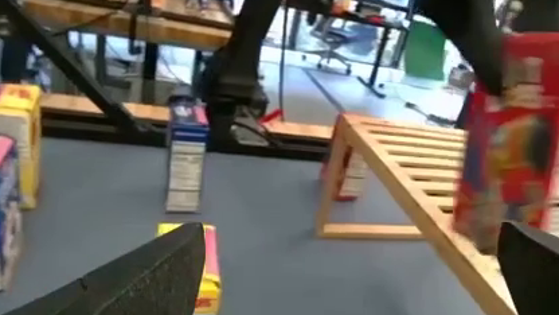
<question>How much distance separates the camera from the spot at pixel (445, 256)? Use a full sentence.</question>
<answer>The spot at pixel (445, 256) lies at roughly 31.4 cm from the camera.</answer>
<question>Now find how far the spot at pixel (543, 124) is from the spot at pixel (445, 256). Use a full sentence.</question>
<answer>The estimated distance from the spot at pixel (543, 124) to the spot at pixel (445, 256) is 13.6 cm.</answer>
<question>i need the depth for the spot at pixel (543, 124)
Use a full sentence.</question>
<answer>The spot at pixel (543, 124) is at a depth of 21.3 cm.</answer>
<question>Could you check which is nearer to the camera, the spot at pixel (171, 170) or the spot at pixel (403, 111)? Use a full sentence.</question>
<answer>Between the spot at pixel (171, 170) and the spot at pixel (403, 111), the one more in the foreground is the spot at pixel (171, 170).</answer>
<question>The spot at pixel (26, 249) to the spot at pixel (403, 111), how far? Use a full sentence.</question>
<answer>Measured point to point, the spot at pixel (26, 249) and the spot at pixel (403, 111) are 354.2 cm apart.</answer>
